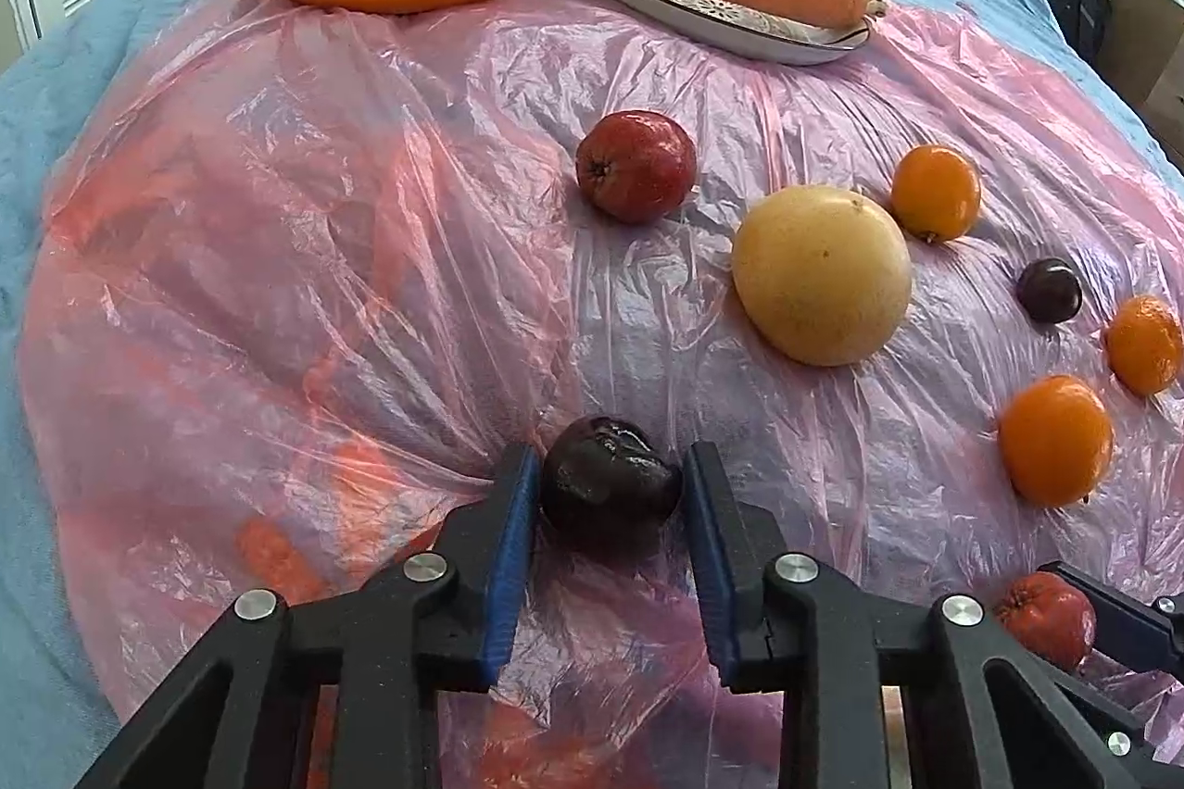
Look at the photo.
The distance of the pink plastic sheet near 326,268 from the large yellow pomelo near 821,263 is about 12.0 centimetres.
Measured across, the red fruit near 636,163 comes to 3.3 centimetres.
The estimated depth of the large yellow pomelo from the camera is 13.3 centimetres.
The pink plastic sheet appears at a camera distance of 12.3 centimetres.
